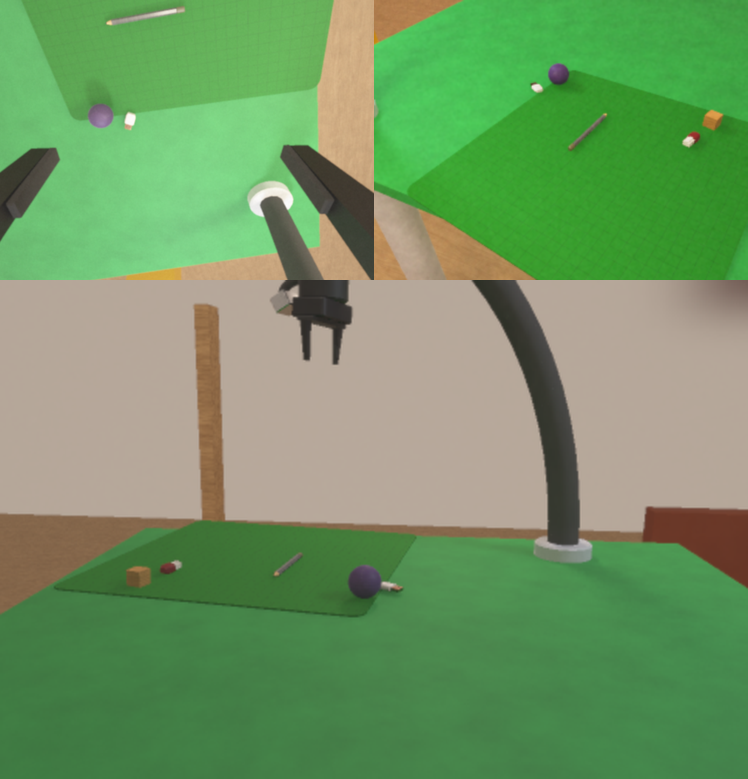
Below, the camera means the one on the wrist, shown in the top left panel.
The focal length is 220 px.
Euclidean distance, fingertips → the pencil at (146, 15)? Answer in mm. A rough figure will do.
291 mm
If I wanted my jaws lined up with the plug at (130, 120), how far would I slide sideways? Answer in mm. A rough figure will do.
72 mm to the left
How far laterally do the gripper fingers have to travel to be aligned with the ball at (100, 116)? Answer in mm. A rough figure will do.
113 mm to the left
